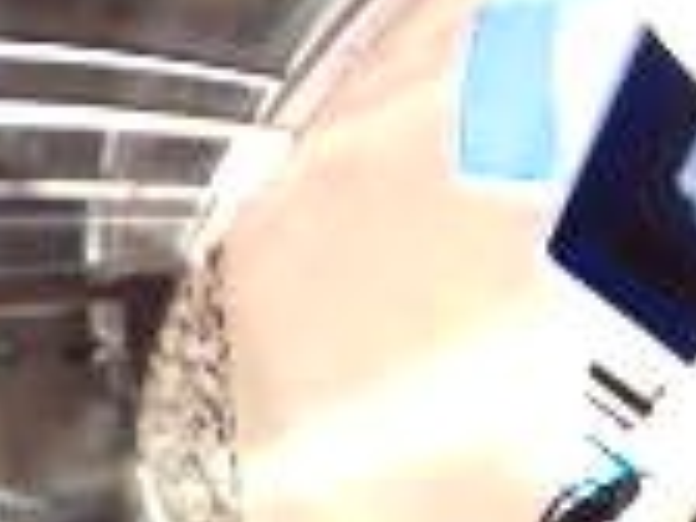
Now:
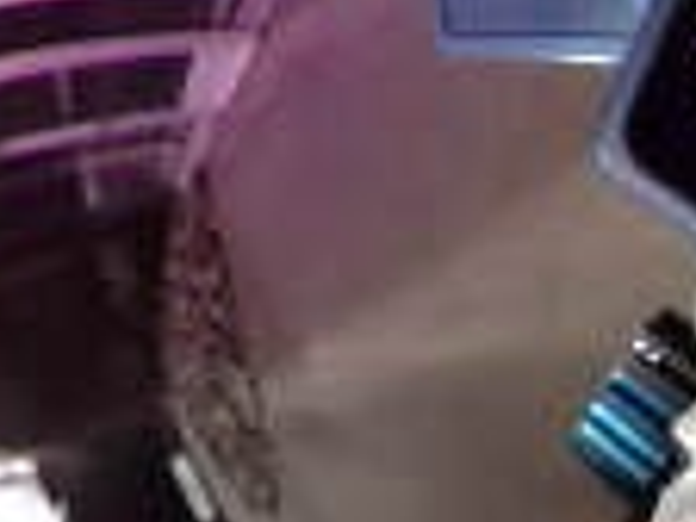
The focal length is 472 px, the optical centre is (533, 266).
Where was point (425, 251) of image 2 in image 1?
[420, 350]
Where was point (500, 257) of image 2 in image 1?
[486, 359]
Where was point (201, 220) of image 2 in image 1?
[209, 295]
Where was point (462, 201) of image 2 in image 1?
[458, 308]
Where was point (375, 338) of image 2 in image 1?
[362, 428]
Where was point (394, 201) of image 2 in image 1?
[397, 303]
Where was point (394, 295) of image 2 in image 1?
[386, 387]
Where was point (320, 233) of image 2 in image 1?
[323, 324]
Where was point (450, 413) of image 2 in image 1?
[426, 503]
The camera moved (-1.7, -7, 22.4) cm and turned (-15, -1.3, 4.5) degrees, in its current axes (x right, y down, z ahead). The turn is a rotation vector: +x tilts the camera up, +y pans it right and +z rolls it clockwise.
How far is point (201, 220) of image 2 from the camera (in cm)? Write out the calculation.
Match in image 1: (209, 295)
Lens distortion: too large to triangulate
Depth by eye ≈ 342.4 cm
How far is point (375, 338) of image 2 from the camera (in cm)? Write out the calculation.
Match in image 1: (362, 428)
Lens distortion: too large to triangulate
Depth by eye ≈ 212.9 cm
